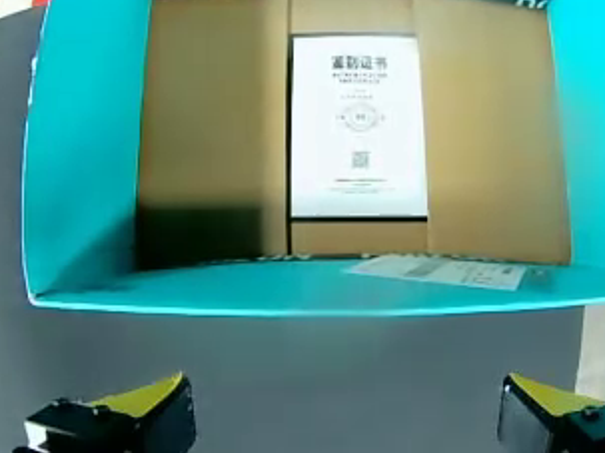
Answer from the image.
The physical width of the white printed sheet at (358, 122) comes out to 4.4 inches.
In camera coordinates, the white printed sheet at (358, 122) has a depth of 13.7 inches.
